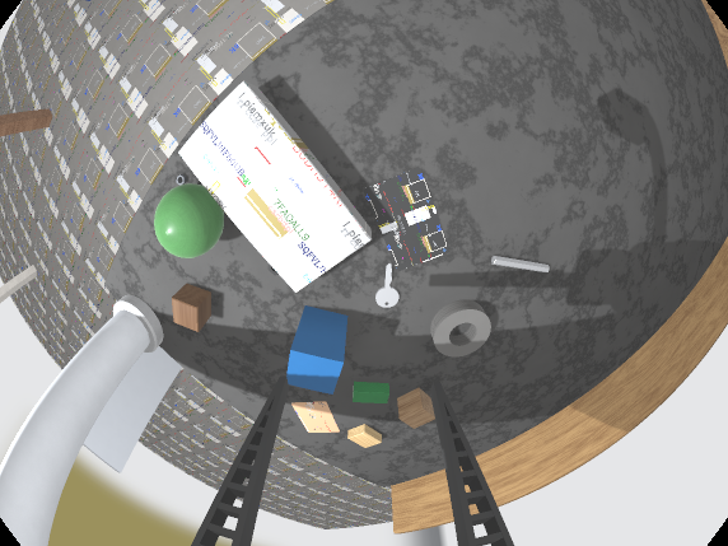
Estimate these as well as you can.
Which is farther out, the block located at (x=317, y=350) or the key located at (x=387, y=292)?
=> key
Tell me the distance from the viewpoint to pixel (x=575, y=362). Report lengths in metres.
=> 0.334
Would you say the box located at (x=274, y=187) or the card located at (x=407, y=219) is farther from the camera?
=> card
